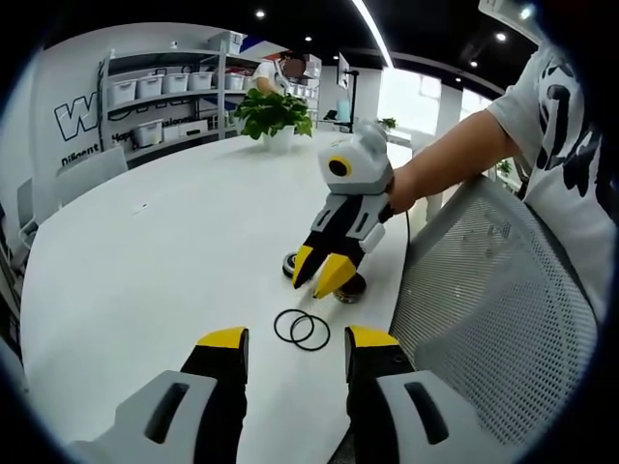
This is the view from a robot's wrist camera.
Camera-to-pixel (295, 143) range? Tell me briefly.
Answer: Roughly 1087 millimetres from the viewpoint.
Estimate the camera's range to pixel (374, 347). Tell me briefly.
Answer: 83 millimetres or so.
Along the optical axis, what's the offset from pixel (334, 177) to pixel (396, 138)? Answer in a sentence.
Answer: Pixel (396, 138) is 2861 millimetres farther back.
What's the extra depth of pixel (214, 216) beyond pixel (449, 321)? Answer in a sentence.
Answer: My estimate is 207 millimetres.
